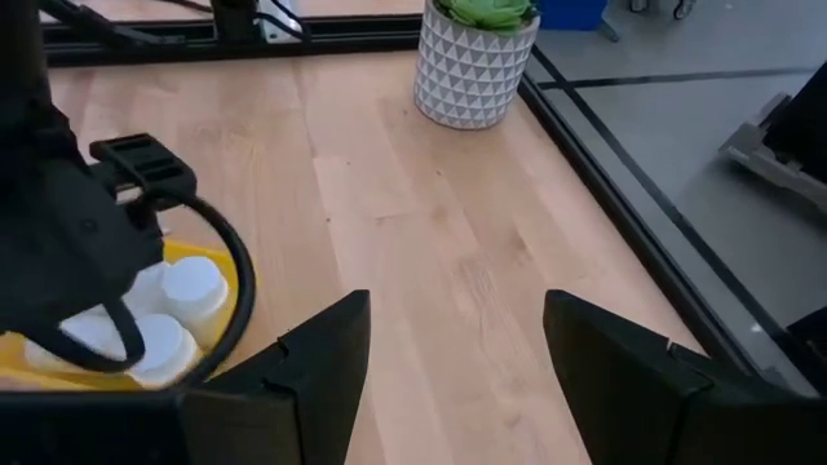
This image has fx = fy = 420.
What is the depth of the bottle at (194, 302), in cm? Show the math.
Actual size ~ 4.0 cm
Edges: (177, 320), (222, 276)
Apparent size = sqrt((222 - 177)**2 + (320 - 276)**2) = 63 px
Distance = focal length * actual size / apparent size = 420 * 4.0 / 63 = 26.7 cm
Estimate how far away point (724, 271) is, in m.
1.544
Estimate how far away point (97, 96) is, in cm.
47.9
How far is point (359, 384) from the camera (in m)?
0.094
